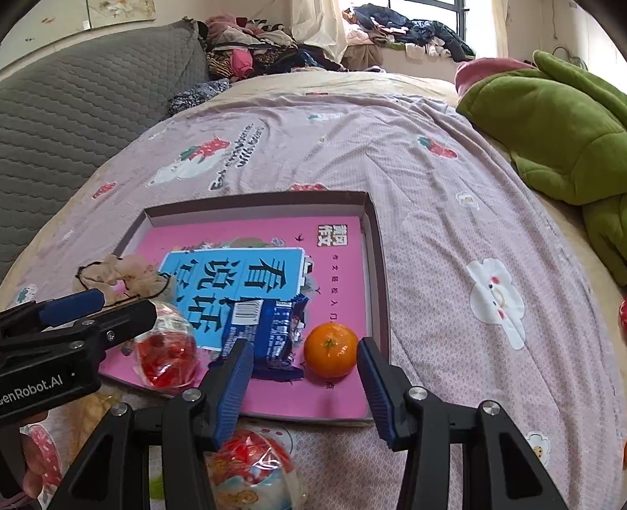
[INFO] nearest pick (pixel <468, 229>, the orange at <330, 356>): the orange at <330, 356>
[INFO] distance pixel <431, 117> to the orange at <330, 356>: 58.9 centimetres
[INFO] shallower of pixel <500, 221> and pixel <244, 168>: pixel <500, 221>
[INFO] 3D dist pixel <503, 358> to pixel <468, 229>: 15.7 centimetres
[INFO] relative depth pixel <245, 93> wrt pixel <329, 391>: 75.3 centimetres
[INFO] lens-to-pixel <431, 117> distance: 50.2 centimetres
